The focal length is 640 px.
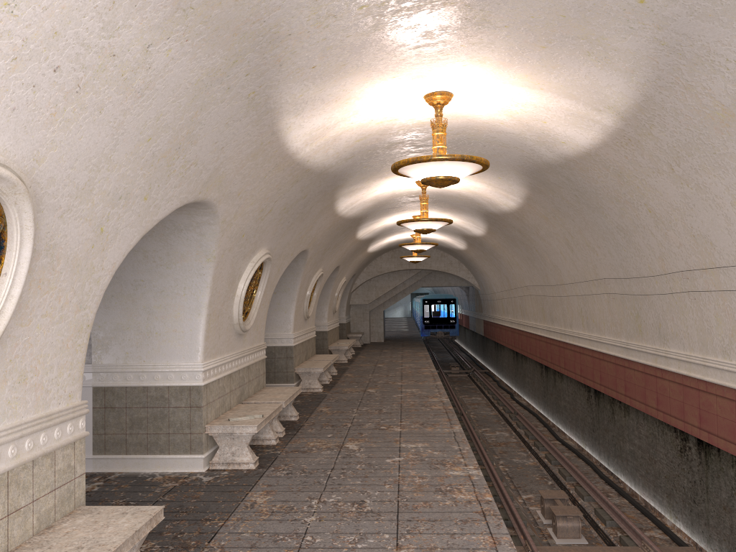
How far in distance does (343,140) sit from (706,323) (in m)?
4.46

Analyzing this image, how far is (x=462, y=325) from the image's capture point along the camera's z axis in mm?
35908

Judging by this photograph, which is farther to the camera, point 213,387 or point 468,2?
point 213,387

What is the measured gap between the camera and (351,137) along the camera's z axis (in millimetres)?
7423

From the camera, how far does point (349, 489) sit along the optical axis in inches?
254

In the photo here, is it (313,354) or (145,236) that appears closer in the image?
(145,236)

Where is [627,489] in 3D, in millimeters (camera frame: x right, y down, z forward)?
(3905, 3202, 9578)

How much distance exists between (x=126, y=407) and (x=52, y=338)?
3.48m

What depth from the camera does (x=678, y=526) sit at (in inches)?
314

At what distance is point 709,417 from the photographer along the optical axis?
6898 mm

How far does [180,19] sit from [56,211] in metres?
1.32

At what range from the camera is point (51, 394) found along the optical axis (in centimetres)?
416

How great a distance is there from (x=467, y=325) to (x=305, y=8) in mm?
29777

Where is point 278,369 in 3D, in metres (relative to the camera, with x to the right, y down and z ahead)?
(-1.86, 1.94, 13.26)

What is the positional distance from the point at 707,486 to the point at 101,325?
7123 millimetres

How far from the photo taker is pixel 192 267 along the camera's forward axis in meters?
7.05

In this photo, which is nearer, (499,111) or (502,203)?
(499,111)

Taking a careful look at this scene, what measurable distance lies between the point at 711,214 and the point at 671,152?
0.71 m

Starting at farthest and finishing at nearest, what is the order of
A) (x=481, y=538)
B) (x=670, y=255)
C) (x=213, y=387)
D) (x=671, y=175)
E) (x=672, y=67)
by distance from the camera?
(x=213, y=387), (x=670, y=255), (x=671, y=175), (x=481, y=538), (x=672, y=67)

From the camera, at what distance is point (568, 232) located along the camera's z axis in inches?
405

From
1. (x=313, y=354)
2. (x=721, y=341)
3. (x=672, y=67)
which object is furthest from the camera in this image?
(x=313, y=354)

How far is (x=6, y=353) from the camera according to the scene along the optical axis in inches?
144

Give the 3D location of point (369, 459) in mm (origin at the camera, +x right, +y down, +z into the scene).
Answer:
(13, 2201, 7638)
